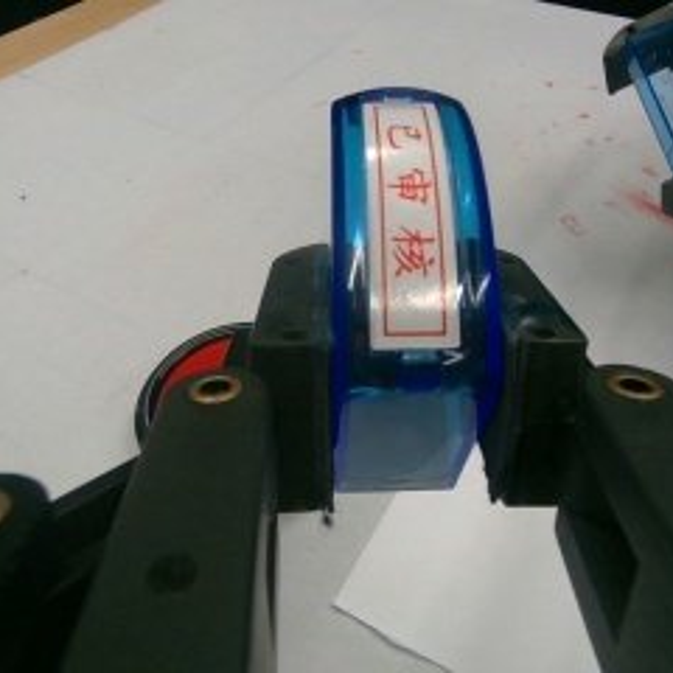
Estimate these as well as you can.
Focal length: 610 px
End to end, the translucent blue stamp at (416,332) spans about 6.8 cm.
To grasp the translucent blue stamp at (416,332), the gripper must open about 2.4 cm.
